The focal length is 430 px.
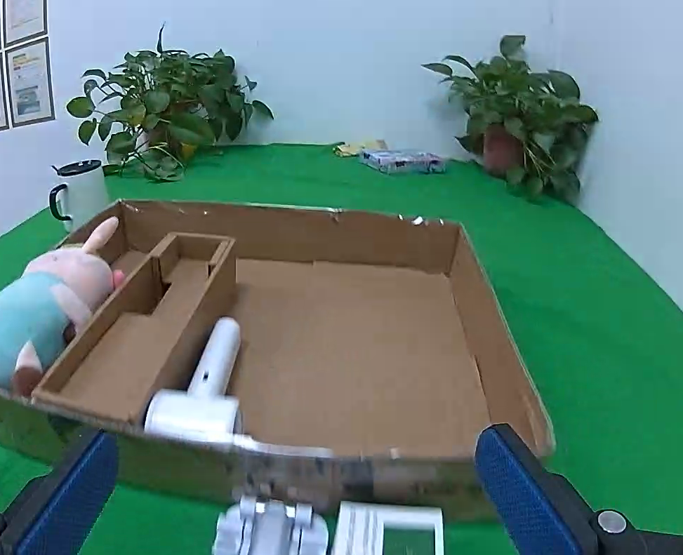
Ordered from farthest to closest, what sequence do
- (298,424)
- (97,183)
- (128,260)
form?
(97,183) → (128,260) → (298,424)

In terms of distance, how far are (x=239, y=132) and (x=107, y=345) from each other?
1.09m

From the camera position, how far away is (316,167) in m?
1.04

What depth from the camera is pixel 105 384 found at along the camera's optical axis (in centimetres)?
26.5

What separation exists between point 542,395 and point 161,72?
1.17 m

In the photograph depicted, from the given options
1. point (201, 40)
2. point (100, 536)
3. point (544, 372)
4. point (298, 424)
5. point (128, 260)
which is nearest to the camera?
point (100, 536)

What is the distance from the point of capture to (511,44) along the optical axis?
1.07 metres

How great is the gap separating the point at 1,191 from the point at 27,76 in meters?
0.54

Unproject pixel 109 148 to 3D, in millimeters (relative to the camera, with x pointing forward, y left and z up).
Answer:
(906, 554, 324)

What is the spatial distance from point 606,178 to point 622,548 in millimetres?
1021

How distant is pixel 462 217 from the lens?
791 millimetres

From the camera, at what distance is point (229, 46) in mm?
1161

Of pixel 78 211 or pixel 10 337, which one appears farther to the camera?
pixel 78 211

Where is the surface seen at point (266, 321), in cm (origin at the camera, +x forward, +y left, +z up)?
(44.0, 7.7, -4.5)

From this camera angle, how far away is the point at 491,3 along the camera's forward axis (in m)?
1.05

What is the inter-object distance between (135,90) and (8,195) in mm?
954

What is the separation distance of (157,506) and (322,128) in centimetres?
120.3

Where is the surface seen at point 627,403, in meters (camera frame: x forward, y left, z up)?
(0.365, -0.302, -0.123)

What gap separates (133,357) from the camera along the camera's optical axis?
0.30 meters

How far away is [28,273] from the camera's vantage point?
0.988ft

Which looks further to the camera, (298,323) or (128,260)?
(128,260)

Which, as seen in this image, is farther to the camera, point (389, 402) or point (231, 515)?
point (389, 402)

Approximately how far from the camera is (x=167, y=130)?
980 millimetres
